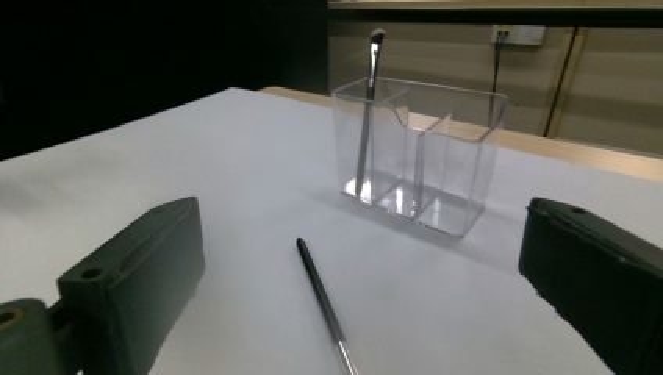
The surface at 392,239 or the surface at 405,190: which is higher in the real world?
The surface at 405,190

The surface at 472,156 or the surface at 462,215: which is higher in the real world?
The surface at 472,156

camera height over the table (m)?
0.183 m

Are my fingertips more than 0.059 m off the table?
Yes

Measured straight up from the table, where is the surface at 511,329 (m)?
0.000 m

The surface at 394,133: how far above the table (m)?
0.078 m

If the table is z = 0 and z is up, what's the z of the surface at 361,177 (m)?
0.027 m

